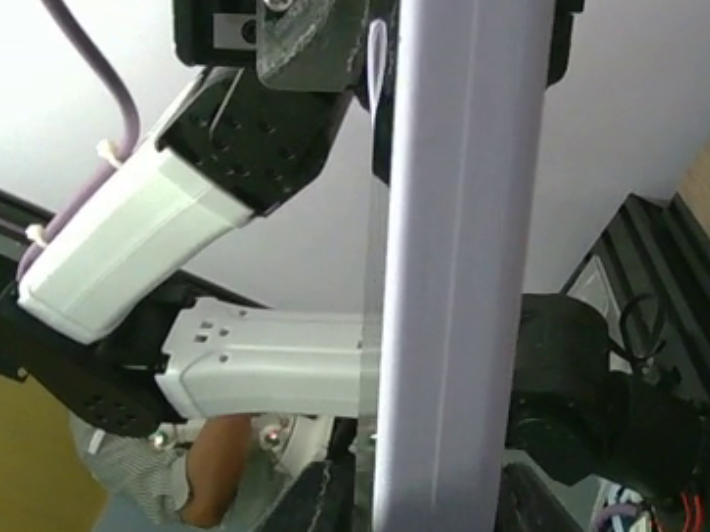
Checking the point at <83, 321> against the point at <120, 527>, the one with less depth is the point at <83, 321>.
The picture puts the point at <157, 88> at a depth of 69 cm.
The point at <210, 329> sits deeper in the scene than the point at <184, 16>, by 27 cm.
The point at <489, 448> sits 8 cm from the camera.
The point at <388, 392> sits 8 cm from the camera.
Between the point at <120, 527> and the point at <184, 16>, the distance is 297 cm.
